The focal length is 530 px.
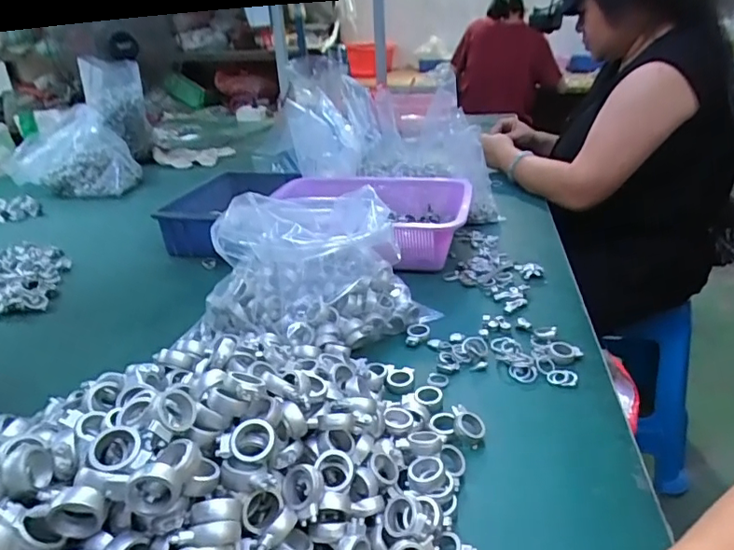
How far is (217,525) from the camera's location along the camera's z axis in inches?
11.17

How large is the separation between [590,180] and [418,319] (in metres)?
0.43

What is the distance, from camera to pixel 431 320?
0.61 metres

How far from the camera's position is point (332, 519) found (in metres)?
0.34

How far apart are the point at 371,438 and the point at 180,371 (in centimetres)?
15.0

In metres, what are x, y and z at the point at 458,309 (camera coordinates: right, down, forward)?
(0.111, 0.041, 0.628)

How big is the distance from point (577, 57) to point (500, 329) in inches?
53.35

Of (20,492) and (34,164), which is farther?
(34,164)

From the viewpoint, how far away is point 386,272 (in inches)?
23.05

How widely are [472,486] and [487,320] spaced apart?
0.23m

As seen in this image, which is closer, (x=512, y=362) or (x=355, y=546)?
(x=355, y=546)

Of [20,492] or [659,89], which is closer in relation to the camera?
[20,492]

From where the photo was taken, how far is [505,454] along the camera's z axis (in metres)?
0.42

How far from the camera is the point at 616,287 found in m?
1.01

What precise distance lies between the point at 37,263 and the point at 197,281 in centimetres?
24.9

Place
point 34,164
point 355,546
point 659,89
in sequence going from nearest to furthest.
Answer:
point 355,546
point 659,89
point 34,164

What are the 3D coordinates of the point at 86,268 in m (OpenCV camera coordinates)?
(-0.405, -0.009, 0.808)

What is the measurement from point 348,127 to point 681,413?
0.96 metres

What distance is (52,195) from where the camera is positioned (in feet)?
3.64

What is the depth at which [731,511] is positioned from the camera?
0.27 meters

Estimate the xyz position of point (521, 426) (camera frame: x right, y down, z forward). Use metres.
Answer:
(0.135, 0.132, 0.450)

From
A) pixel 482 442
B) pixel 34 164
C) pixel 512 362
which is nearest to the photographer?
pixel 482 442

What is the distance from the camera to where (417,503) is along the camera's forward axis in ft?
1.14
